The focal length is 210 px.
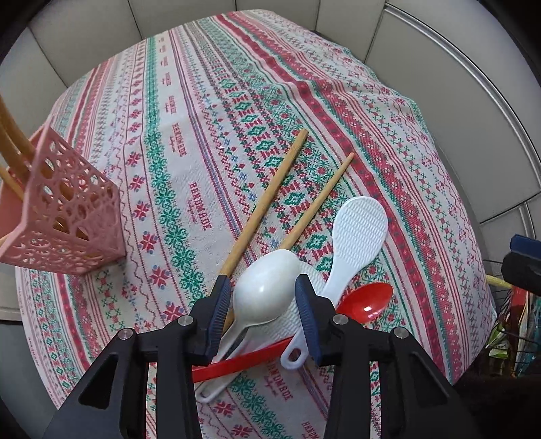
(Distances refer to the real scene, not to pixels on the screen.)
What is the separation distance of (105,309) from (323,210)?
0.199 metres

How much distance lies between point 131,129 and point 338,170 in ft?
0.733

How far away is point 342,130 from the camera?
173 millimetres

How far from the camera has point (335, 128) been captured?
0.174 m

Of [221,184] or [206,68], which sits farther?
[206,68]

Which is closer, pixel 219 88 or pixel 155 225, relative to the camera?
pixel 155 225

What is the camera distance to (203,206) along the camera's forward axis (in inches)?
6.01

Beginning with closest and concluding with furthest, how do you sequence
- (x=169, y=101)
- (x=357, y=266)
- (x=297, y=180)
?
(x=357, y=266) → (x=297, y=180) → (x=169, y=101)

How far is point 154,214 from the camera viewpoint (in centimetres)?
15.0

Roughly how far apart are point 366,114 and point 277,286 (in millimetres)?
198

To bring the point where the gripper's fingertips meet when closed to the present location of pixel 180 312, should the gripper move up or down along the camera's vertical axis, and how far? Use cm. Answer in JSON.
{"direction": "down", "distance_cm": 2.6}

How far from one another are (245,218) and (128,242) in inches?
3.93

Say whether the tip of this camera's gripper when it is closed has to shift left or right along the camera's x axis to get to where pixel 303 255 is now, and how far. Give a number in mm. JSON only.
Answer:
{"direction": "right", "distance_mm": 28}

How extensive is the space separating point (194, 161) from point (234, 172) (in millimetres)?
38

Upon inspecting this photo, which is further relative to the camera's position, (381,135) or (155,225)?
(381,135)

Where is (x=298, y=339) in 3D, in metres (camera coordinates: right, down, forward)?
(0.021, 0.071, 0.117)

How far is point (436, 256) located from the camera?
14.5cm

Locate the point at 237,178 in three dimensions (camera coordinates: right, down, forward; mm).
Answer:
(-21, -39, 159)

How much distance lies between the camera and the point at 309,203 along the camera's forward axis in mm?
153

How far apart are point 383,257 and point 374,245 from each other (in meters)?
0.013

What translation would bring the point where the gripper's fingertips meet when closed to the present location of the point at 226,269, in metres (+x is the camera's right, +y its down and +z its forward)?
(-0.025, -0.006, 0.007)

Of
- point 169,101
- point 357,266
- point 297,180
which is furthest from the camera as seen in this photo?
point 169,101

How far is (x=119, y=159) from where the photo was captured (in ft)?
0.535

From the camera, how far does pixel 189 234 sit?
0.483ft

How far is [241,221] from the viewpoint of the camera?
5.92 inches

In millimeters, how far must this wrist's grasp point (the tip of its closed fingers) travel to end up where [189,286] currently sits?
54

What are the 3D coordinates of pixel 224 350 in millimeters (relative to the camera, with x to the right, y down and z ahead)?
(-28, 84, 123)
